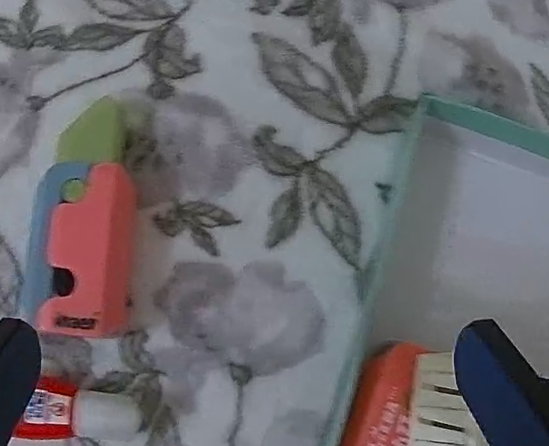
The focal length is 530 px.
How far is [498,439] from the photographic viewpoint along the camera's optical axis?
94 millimetres

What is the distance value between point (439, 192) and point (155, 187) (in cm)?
12.5

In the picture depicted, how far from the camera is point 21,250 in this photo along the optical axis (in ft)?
0.681

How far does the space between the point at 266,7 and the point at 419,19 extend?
80 mm

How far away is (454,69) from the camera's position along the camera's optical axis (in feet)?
0.801

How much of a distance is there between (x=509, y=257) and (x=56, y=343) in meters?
0.201

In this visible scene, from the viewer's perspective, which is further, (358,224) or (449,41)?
(449,41)

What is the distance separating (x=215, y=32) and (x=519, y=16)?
17.2cm

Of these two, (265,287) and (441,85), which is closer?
(265,287)

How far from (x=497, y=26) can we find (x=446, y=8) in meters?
0.031

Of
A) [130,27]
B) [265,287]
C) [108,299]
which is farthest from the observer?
[130,27]

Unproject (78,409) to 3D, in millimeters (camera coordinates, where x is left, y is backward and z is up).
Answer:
(72, -179, -71)

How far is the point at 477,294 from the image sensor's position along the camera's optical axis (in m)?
0.220

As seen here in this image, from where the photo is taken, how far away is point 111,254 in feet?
0.636

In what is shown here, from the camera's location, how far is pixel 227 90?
233 millimetres

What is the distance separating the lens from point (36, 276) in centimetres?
19.0

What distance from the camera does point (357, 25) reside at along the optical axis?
244 mm

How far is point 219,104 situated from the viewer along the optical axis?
23.1cm

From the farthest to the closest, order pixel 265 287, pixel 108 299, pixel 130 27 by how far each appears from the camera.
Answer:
pixel 130 27, pixel 265 287, pixel 108 299

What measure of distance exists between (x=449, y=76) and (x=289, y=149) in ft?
0.298

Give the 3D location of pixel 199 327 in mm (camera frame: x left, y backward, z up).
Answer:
(30, -209, -43)

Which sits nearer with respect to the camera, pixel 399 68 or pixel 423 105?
pixel 423 105

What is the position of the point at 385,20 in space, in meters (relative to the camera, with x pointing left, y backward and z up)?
(-0.056, -0.246, 0.100)
